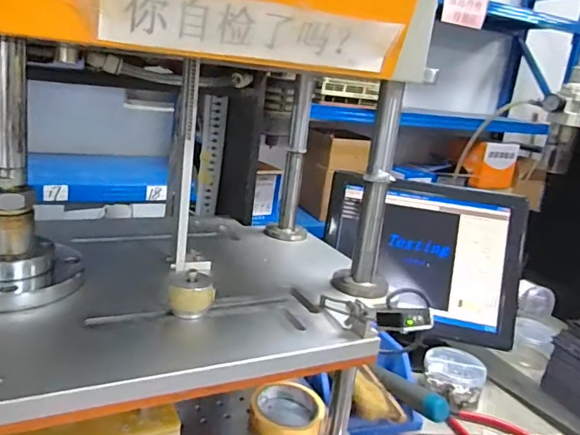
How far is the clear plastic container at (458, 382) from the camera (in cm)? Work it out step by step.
Edges: (423, 375), (487, 375)
Real size ≈ 10.7 cm
Size in pixels = 487 - 423 = 64 px
Focal length ≈ 470 px
Distance from the camera = focal length * real size / size in pixels = 470 * 10.7 / 64 = 78.6 cm
